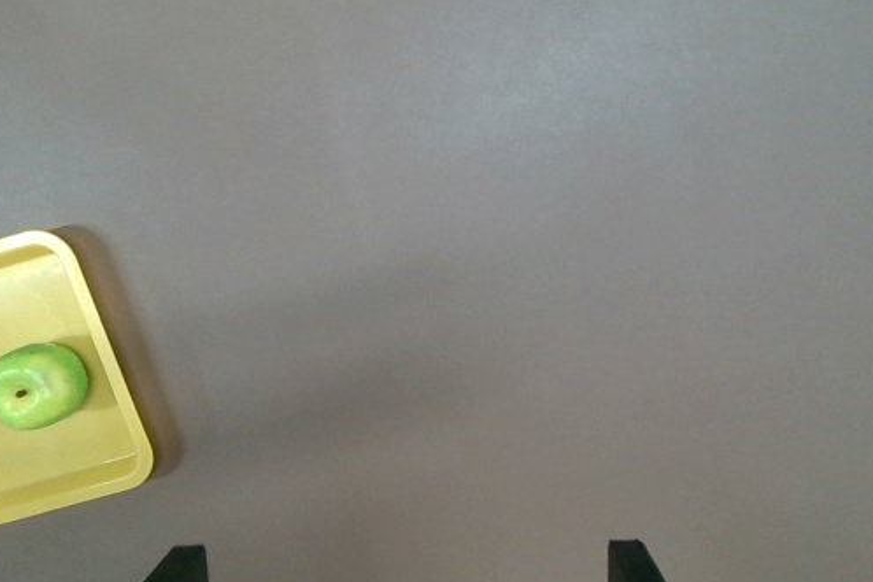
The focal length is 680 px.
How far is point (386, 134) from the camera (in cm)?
62.0
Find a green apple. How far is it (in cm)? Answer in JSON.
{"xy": [35, 384], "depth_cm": 60.6}
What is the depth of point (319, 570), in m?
0.713
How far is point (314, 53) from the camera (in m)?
0.605
